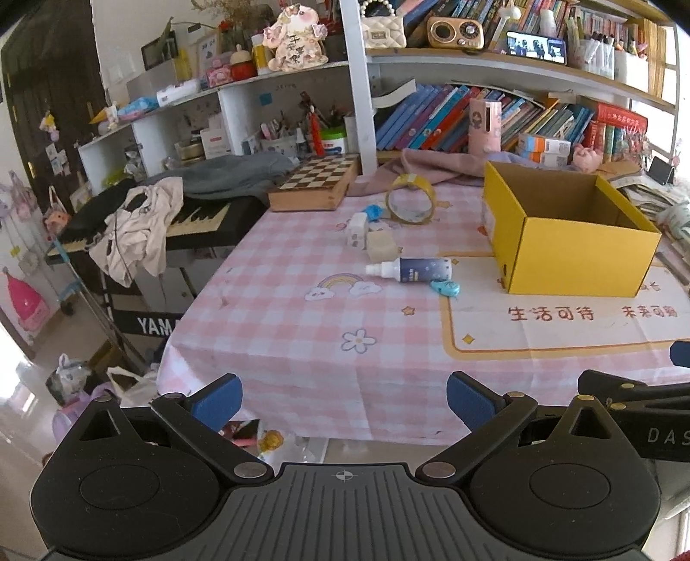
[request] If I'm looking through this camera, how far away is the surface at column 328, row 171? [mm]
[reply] Looks like 714mm.
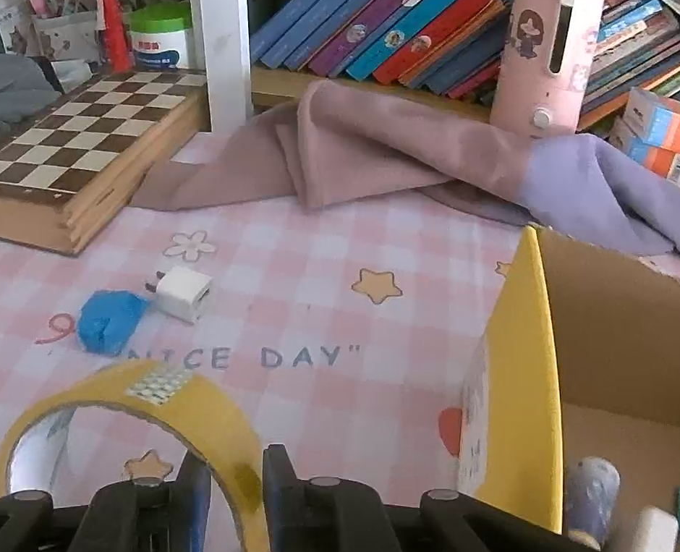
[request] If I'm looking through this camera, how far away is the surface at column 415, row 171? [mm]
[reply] Looks like 457mm.
